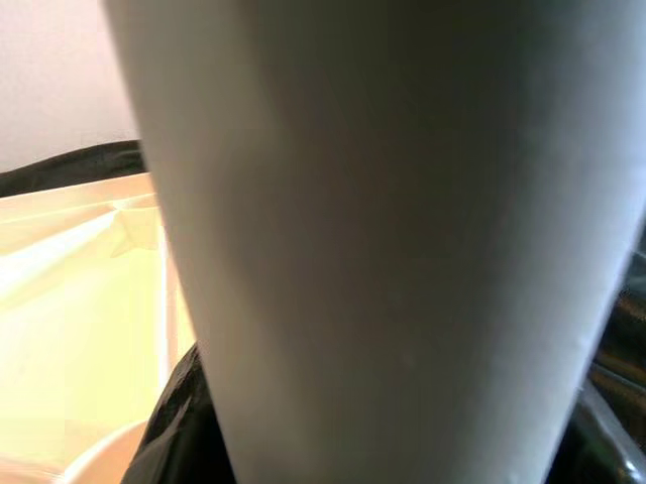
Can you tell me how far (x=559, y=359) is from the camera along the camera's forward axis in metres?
0.059

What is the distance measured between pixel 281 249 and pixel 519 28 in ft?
0.116

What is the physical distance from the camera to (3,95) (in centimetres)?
45.4

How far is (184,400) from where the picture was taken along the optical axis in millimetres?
64

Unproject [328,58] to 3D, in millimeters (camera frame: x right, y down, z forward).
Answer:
(0, -19, 43)

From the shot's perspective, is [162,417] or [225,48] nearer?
[225,48]

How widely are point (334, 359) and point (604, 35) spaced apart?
48 millimetres

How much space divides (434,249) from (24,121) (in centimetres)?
56.8

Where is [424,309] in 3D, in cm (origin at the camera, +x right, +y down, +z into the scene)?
(1.2, 0.9, 5.0)

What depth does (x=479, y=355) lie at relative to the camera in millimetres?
53

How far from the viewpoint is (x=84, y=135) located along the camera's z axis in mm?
488

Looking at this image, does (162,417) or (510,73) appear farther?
(162,417)

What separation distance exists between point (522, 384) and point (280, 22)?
0.055m

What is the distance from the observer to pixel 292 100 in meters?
0.044

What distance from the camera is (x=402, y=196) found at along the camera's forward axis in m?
0.046

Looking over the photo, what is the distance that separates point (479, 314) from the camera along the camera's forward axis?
51 millimetres

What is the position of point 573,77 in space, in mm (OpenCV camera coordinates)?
(27, -17, 44)

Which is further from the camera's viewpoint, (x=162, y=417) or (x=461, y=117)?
(x=162, y=417)

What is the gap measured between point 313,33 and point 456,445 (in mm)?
58

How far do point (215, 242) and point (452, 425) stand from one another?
0.042 meters

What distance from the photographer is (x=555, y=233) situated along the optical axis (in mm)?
53
